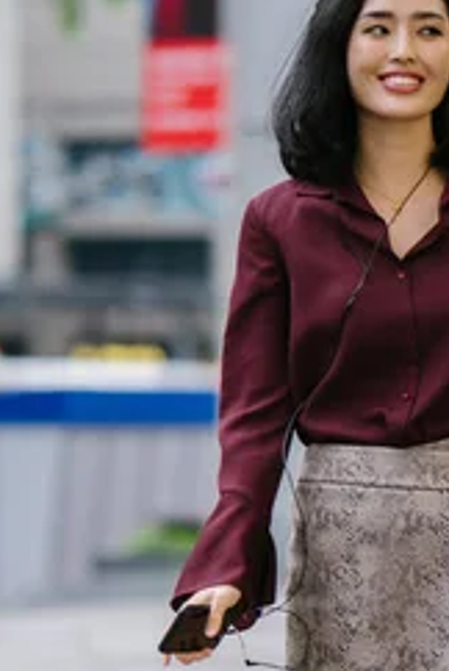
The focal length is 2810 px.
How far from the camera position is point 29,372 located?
3686cm

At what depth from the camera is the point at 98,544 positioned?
99.7 feet

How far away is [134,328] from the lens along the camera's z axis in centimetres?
7810

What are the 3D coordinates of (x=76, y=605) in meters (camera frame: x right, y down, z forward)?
(-1.19, 2.17, 22.54)

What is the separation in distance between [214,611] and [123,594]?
20042 millimetres

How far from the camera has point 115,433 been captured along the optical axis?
30.8 m

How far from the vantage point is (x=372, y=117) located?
4315 millimetres

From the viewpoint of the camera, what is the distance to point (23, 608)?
73.0 ft

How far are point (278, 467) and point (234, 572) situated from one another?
8.8 inches

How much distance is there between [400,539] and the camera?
163 inches

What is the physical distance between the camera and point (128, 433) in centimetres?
3098

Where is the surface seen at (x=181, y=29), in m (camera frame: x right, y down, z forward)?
(-0.25, -1.82, 16.83)

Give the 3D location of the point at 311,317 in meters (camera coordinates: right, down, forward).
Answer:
(0.13, -0.03, 4.19)

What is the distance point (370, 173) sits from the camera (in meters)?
4.32

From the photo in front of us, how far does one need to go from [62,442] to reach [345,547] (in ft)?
86.0
